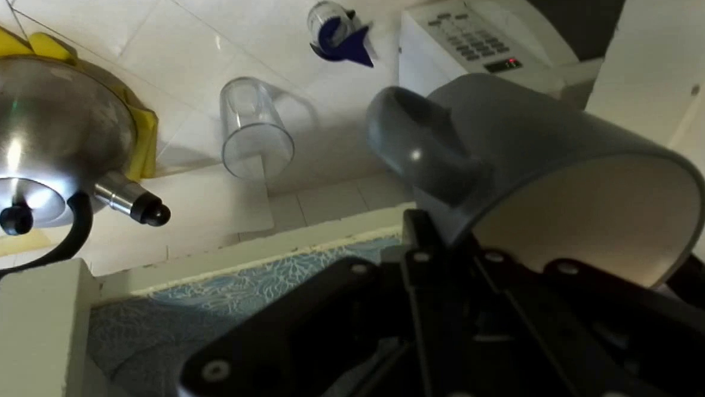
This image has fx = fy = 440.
Give me the range from the camera to the blue-patterned liner seen at column 275, row 276. In m, please.
about 0.320 metres

I need to know which of the looped handle seen at column 413, row 150 and the spot at column 536, row 332 is farther from the camera.
the looped handle seen at column 413, row 150

How far is the small cylindrical mug seen at column 539, row 139 from me, looking through this camera, in m?
about 0.141 metres

From this vantage point, how far off is the spot at column 65, row 159, in m?
about 0.462 metres

Which is nearer to the camera, would you say: the spot at column 14, row 96 or the spot at column 276, row 20?
the spot at column 14, row 96

I need to know: is the spot at column 609, row 104 nearer the camera than the spot at column 480, row 173 is?
nope

Tell me the distance from the camera to the spot at column 180, row 113. In m, please.
about 0.603 metres

